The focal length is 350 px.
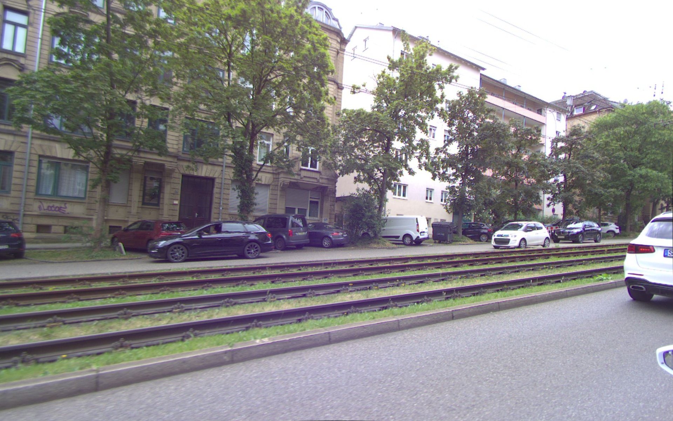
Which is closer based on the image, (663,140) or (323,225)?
(323,225)

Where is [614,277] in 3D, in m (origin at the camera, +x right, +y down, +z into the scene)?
(4.43, 0.99, 5.55)

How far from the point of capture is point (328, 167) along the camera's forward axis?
2488 cm

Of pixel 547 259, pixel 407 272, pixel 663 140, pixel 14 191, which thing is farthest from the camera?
pixel 663 140

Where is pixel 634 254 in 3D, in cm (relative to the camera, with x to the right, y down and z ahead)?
(458, 62, 536)

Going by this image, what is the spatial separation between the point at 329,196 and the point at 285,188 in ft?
11.3

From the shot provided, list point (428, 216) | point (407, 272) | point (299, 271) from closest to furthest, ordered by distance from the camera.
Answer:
point (299, 271)
point (407, 272)
point (428, 216)

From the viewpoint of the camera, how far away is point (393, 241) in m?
22.5

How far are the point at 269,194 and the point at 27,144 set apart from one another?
12.7 m

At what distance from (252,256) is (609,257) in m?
10.7

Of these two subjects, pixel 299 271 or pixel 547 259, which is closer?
pixel 299 271

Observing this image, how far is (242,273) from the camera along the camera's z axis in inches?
336

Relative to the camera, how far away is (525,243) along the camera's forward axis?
18.3 metres

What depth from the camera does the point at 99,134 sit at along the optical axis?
16245 mm

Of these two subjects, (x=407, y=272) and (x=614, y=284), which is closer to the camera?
(x=614, y=284)

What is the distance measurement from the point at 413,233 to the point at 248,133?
450 inches

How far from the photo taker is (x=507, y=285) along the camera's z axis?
703cm

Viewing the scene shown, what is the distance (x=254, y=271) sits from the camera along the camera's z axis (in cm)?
887

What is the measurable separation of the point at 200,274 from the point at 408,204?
2372cm

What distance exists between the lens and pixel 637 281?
17.3 feet

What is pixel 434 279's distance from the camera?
26.0 feet

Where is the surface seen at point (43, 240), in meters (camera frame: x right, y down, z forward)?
(-14.81, 1.31, 17.31)

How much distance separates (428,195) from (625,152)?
21391mm
